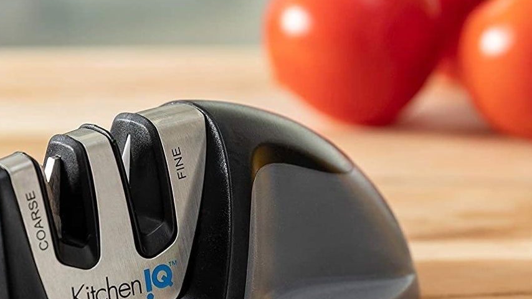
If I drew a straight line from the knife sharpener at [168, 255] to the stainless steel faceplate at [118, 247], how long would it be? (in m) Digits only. 0.012
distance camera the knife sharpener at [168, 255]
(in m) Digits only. 0.336
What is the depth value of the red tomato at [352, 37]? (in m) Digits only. 0.529
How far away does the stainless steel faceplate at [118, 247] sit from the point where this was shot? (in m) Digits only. 0.329
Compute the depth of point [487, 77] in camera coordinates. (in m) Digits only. 0.521
